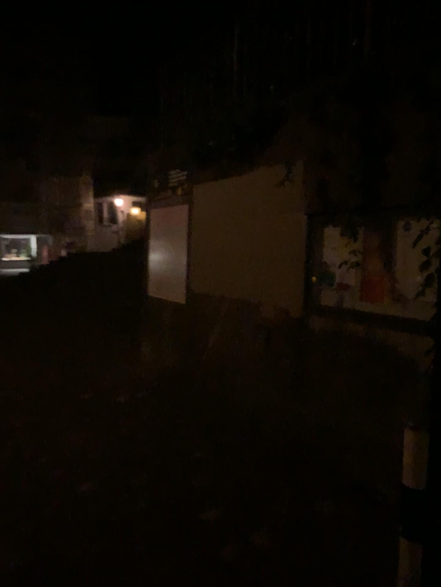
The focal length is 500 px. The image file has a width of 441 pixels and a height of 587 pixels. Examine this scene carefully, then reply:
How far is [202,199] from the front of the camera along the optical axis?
4.36m

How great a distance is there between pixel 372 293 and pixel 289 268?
2.32ft

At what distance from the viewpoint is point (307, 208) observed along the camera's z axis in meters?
3.10

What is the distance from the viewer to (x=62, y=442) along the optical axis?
11.6ft

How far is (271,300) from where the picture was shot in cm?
346

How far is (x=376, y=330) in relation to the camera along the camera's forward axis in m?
2.64

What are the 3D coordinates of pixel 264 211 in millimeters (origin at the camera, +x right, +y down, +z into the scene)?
(317, -541, 3518)

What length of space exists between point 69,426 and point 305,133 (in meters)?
2.74

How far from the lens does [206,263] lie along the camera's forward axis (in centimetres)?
427

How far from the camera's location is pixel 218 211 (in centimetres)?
409

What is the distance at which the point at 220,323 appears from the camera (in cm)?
406

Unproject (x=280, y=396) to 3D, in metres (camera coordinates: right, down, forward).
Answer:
(0.41, 0.75, 3.37)

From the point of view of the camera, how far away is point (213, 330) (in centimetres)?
417

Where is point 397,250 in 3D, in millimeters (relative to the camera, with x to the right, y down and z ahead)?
(917, -192, 2555)
